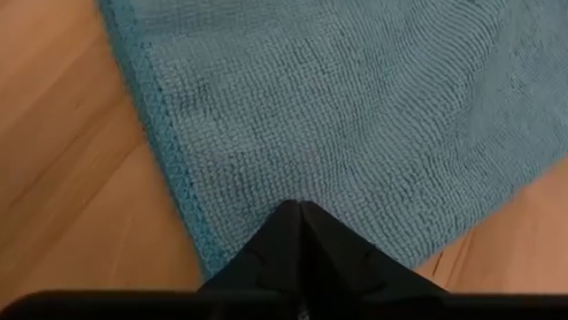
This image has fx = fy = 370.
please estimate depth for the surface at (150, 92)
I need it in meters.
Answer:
Looks like 0.091 m.
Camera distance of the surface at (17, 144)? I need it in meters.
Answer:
I'd estimate 0.085 m.
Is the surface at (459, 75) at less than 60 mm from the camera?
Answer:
no
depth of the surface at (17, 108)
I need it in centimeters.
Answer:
The camera is 8.6 cm from the surface at (17, 108).
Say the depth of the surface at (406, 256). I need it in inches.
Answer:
The depth is 4.2 in.
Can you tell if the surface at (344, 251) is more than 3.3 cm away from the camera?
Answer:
yes
